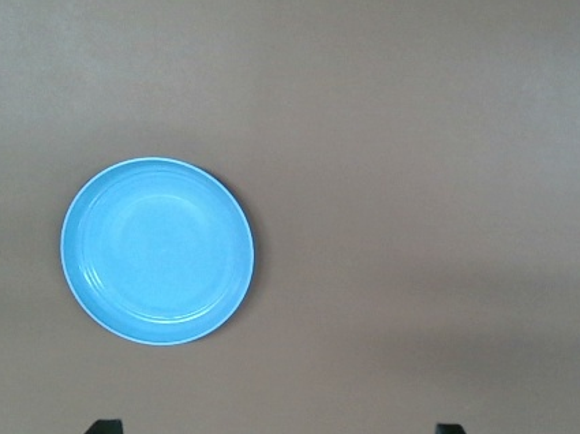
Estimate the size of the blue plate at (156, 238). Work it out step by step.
Real span ~ 19.9 cm
Edges: (62, 251), (253, 251)
Span in the image = 253 - 62 = 191 px
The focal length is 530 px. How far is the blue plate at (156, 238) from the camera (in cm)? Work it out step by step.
Depth = focal length * real span / span in the image = 530 * 19.9 / 191 = 55.2 cm
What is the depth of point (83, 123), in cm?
54.6
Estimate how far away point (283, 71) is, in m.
0.545
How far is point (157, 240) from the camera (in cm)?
56.3
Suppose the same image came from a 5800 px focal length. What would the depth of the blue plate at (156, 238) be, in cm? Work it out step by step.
Depth = focal length * real span / span in the image = 5800 * 19.9 / 191 = 604.3 cm
